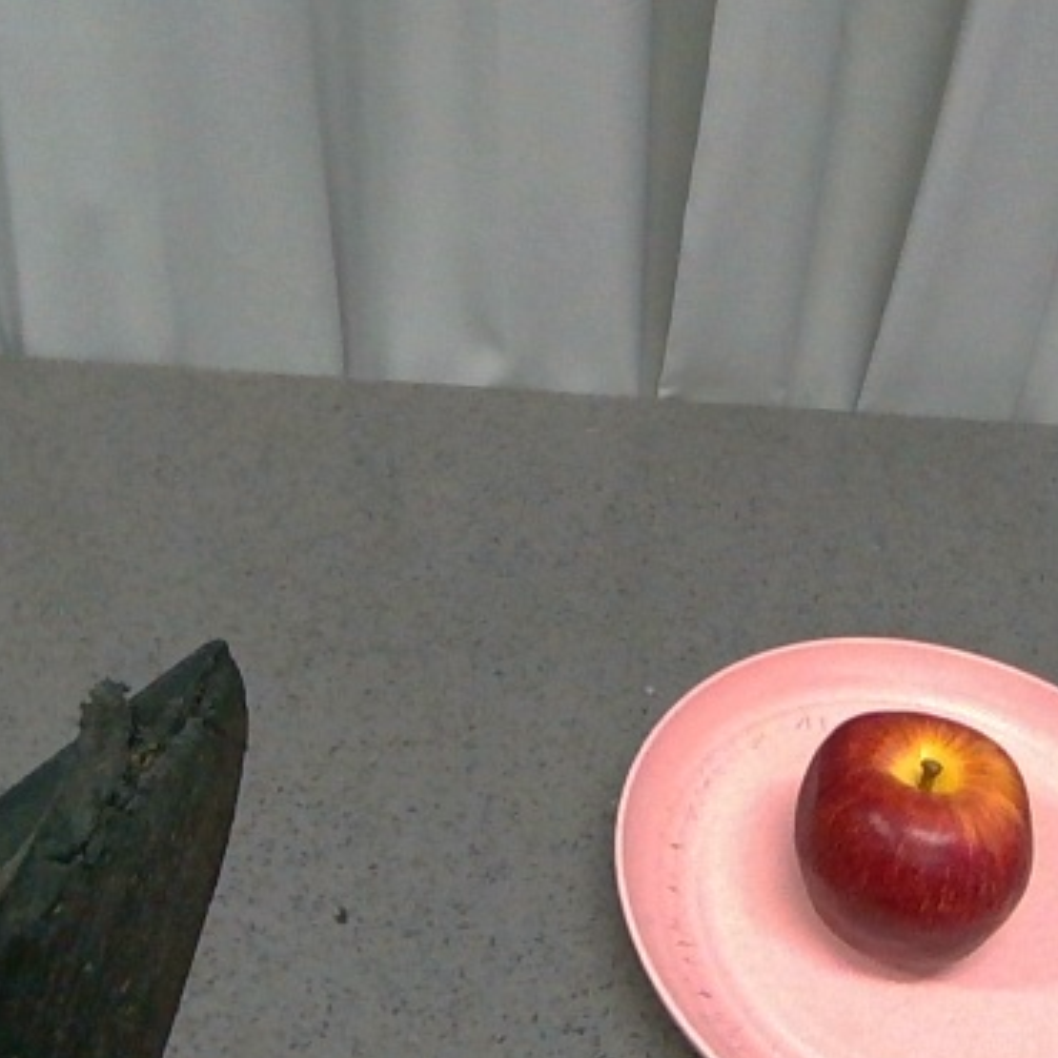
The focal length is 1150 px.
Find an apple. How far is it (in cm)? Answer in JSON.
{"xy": [913, 810], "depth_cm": 36.2}
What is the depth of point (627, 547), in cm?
59.8
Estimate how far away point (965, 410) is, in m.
0.726
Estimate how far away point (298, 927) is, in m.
0.399
